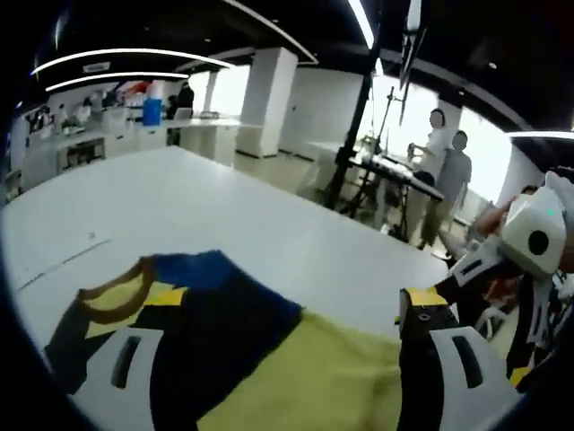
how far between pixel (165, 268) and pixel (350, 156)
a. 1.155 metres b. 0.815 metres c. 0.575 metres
c
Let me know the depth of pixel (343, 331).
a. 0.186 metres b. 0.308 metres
a
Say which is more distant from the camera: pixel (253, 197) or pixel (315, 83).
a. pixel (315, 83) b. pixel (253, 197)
a
